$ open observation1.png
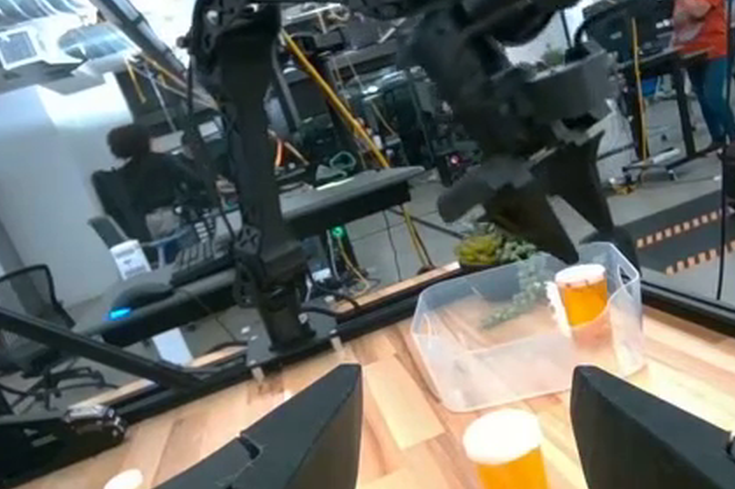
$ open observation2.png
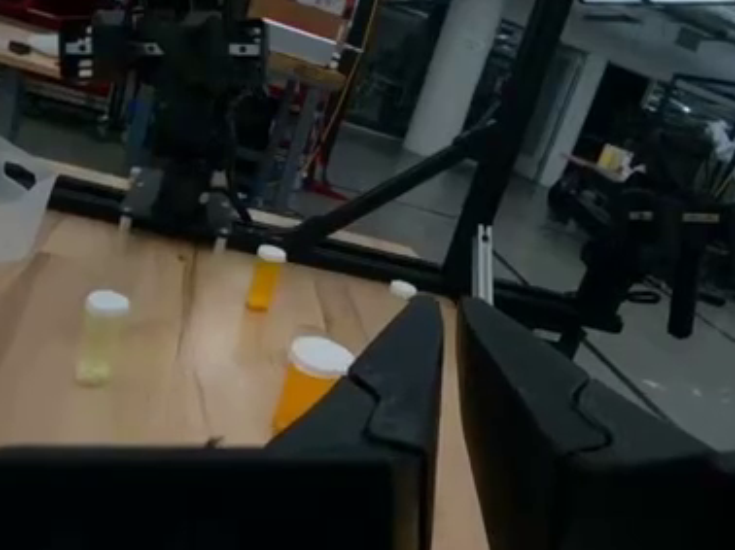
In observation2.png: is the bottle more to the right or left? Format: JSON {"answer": "left"}
